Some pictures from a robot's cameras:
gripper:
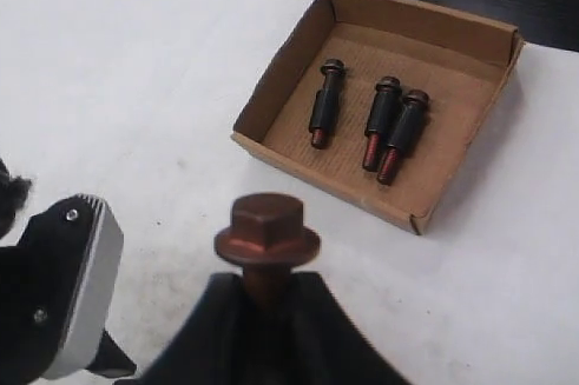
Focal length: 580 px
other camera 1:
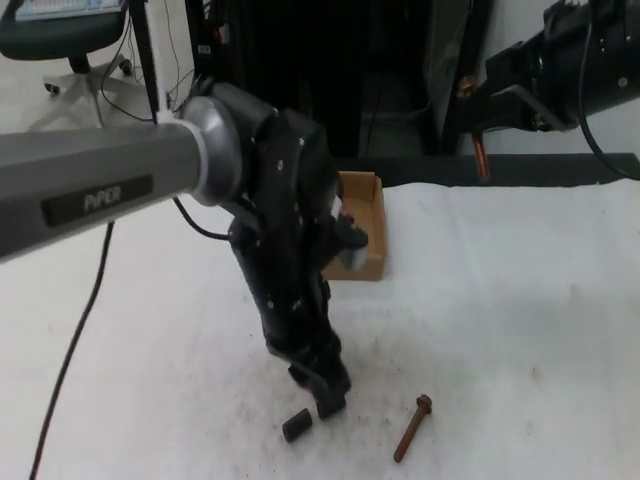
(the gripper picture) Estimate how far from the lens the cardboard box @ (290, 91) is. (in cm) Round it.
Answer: 47 cm
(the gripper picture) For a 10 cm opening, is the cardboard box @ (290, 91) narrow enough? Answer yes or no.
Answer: no
